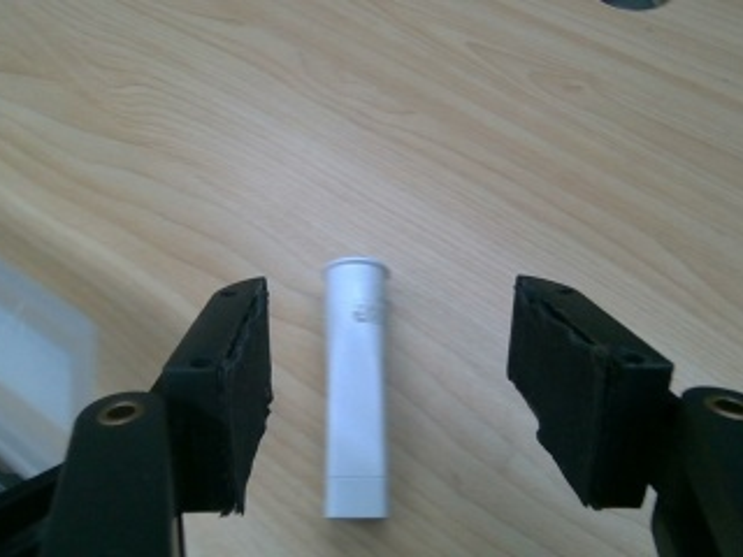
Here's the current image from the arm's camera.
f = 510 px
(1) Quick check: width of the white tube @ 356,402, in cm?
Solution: About 1.9 centimeters, judging by the image.
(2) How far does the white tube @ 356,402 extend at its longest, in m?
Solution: It comes to about 0.086 meters.
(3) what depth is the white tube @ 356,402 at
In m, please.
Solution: Somewhere near 0.166 meters.
